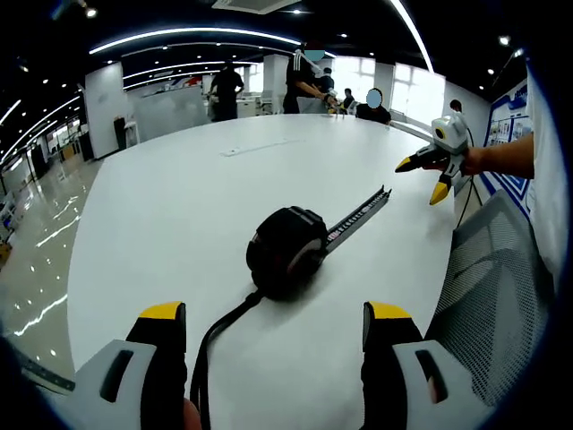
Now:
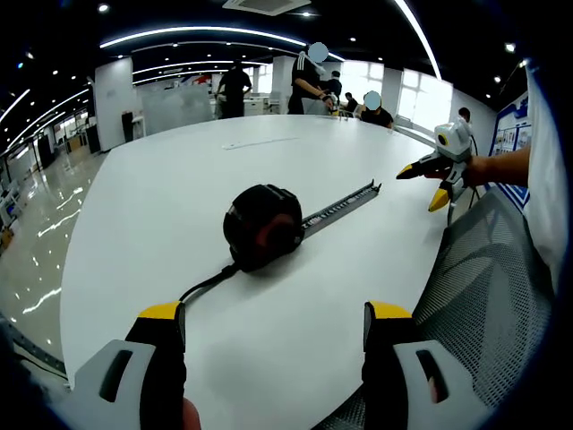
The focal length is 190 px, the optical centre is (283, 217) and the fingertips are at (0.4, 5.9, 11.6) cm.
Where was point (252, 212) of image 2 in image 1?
[280, 241]
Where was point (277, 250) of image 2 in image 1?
[303, 274]
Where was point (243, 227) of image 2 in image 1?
[270, 257]
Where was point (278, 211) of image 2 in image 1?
[308, 239]
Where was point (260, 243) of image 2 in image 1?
[290, 271]
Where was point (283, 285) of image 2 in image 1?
[310, 309]
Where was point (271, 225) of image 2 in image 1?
[300, 253]
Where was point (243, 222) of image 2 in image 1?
[270, 252]
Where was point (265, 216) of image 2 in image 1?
[294, 244]
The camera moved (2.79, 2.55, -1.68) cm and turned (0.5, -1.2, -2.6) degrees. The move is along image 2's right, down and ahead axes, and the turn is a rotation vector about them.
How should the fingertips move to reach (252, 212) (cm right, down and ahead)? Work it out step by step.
Same point in image 1: (280, 241)
Lens distortion: small
With the camera's turn undone = (280, 241) rotated by (-0.5, 1.2, 2.6) degrees = (283, 243)
Disparity in x = 283 - 252 = 31 px
Pixels from centre = 283 - 283 = 0 px
Depth = (focal length * move right - pixels from centre * move ahead) / disparity = (190 * 2.79 - 0 * (-1.68)) / 31 = (530.1 - 0) / 31 = 530.1 / 31 = 17.1 cm
Right of the camera = (x - centre x) * depth / focal length = (252 - 283) * 17.1 / 190 = -2.8 cm
Down from the camera = (y - centre y) * depth / focal length = (212 - 217) * 17.1 / 190 = -0.5 cm
Offset = (right, down, depth) - fingertips = (-2.8, -0.5, 17.1) - (0.4, 5.9, 11.6) = (-3.2, -6.4, 5.5) cm
Would closing now pinch that exact spot? no
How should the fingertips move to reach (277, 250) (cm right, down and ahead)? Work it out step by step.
Same point in image 1: (303, 274)
Lens distortion: small
With the camera's turn undone = (303, 274) rotated by (-0.5, 1.2, 2.6) degrees = (304, 277)
Disparity in x = 304 - 277 = 27 px
Pixels from centre = 304 - 283 = 21 px
Depth = (focal length * move right - pixels from centre * move ahead) / disparity = (190 * 2.79 - 21 * (-1.68)) / 27 = (530.1 - (-35.28)) / 27 = 565.38 / 27 = 20.9 cm
Right of the camera = (x - centre x) * depth / focal length = (277 - 283) * 20.9 / 190 = -0.7 cm
Down from the camera = (y - centre y) * depth / focal length = (250 - 217) * 20.9 / 190 = 3.6 cm
Offset = (right, down, depth) - fingertips = (-0.7, 3.6, 20.9) - (0.4, 5.9, 11.6) = (-1.1, -2.3, 9.3) cm
Would closing now pinch that exact spot? no
